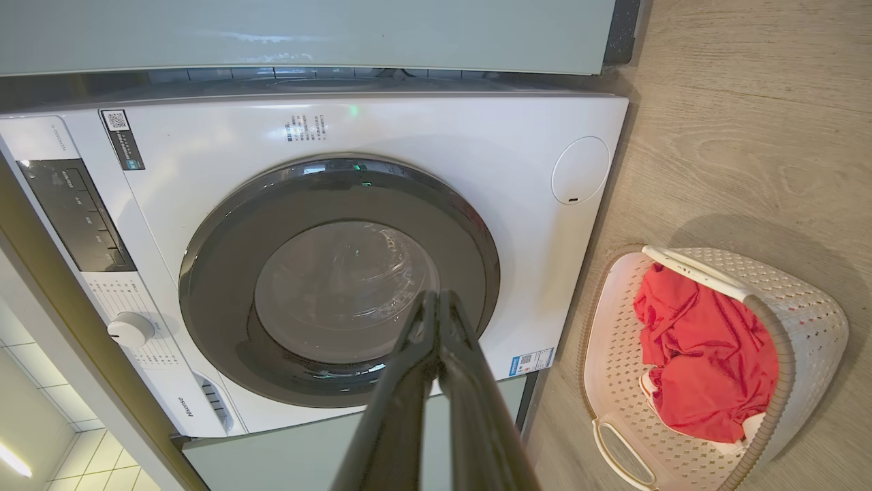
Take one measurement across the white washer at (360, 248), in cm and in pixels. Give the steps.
Physical span ≈ 80.7 cm
Edge pixels: (73, 270), (590, 231)
Span in the image = √((590 − 73)² + (270 − 231)²) = 518 px
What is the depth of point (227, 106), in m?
0.39
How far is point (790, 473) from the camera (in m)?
0.36
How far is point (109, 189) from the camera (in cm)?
39.8
